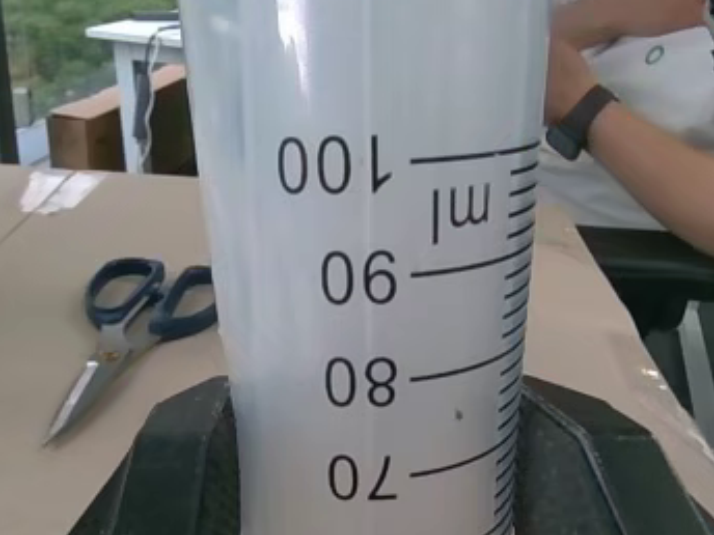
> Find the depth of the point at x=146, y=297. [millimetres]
403 mm
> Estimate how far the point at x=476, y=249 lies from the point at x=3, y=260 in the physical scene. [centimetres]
43.1 cm
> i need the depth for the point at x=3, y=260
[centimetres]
45.4 cm
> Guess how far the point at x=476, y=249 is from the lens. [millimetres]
78 mm
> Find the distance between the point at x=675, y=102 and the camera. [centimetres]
86.5 cm
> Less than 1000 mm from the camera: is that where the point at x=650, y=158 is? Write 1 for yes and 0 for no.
1
